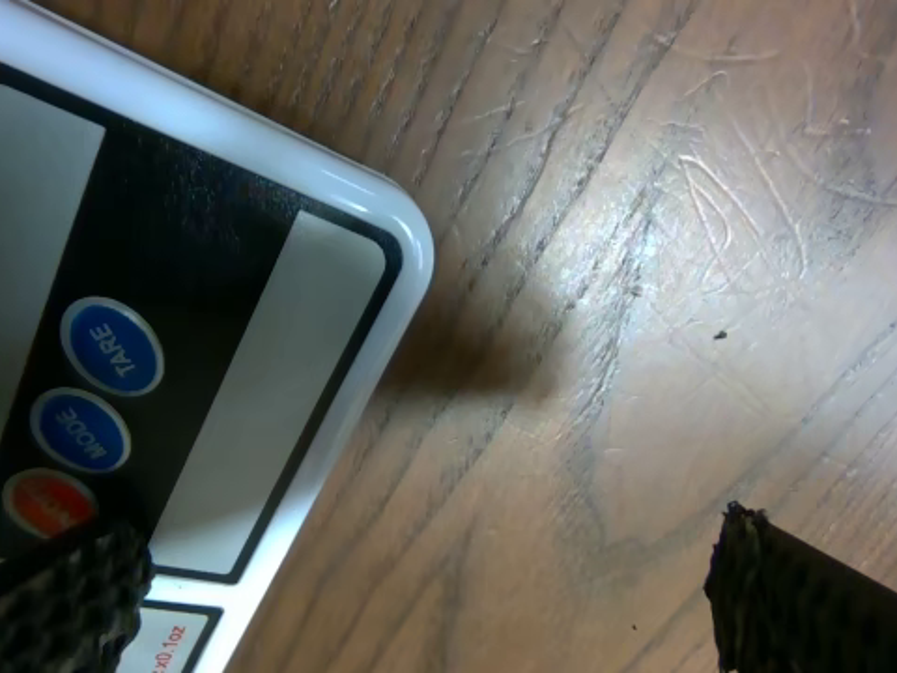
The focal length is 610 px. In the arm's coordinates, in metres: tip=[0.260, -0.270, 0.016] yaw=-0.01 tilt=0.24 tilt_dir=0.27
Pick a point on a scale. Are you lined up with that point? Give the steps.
Scale: pixel (335, 281)
Where the gripper would land: (395, 454)
Error right in the image ≈ -0.010 m
Error up in the image ≈ 0.042 m
Image right, in the arm's axes = (cos(yaw), sin(yaw)) = (cos(-0.01), sin(-0.01)) = (1.000, -0.010)
Image up, in the arm's axes = (-sin(yaw), cos(yaw)) = (0.010, 1.000)
Move = error right × image right + error up × image up = -0.010 × (1.000, -0.010) + 0.042 × (0.010, 1.000) = (-0.010, 0.042) m
New position = tip + move = (0.260, -0.270) + (-0.010, 0.042) = (0.250, -0.228) m
Distance to move = √((-0.010)² + 0.042²) = 0.043 m
Lined up (within 0.02 m)? 0.043 ≥ 0.02, so no
